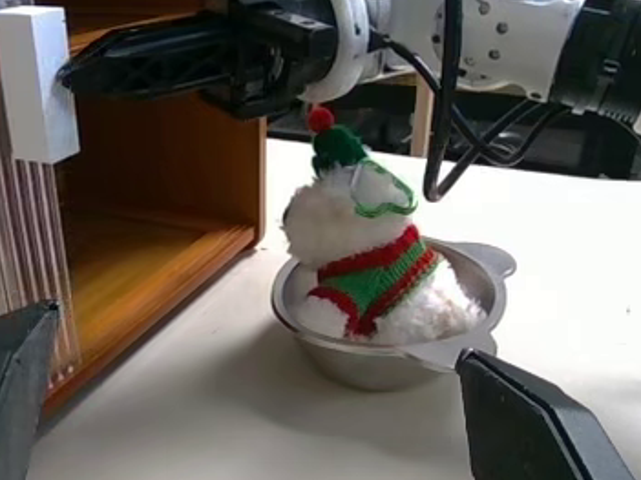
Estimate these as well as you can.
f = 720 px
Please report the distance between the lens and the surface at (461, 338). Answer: 36.8 cm, roughly.
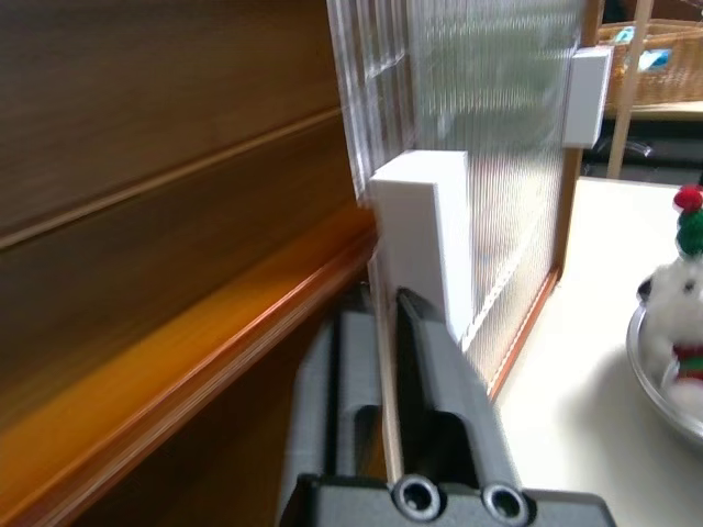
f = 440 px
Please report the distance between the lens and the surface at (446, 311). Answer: 11.0 cm, roughly.
